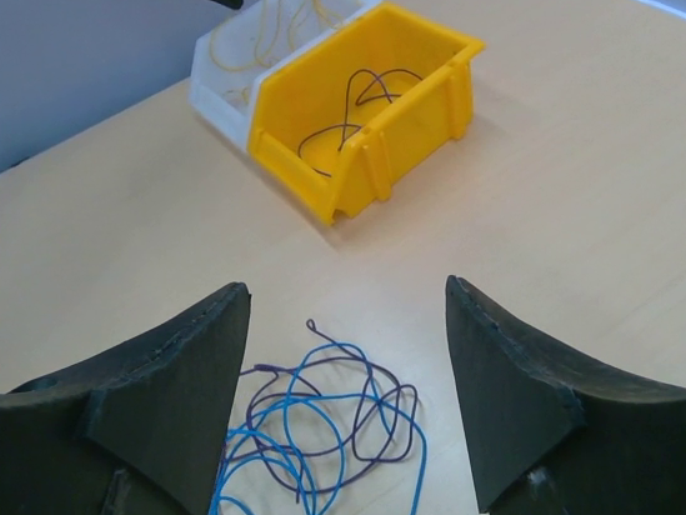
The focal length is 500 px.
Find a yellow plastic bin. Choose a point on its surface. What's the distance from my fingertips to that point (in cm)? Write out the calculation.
Where the fingertips would meet: pixel (346, 291), depth ~ 14.9 cm
Yellow plastic bin: pixel (359, 154), depth ~ 34.5 cm
Ahead = object depth - fingertip depth = 34.5 - 14.9 = 19.6 cm
Right of the fingertips ~ 0.2 cm
Down from the fingertips ~ -7.0 cm
Straight-line distance = sqrt(ahead**2 + right**2 + down**2) = sqrt(19.6**2 + 0.2**2 + (-7.0)**2) = 20.8 cm
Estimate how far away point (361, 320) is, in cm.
34.3
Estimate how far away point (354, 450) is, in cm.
28.8
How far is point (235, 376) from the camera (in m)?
0.130
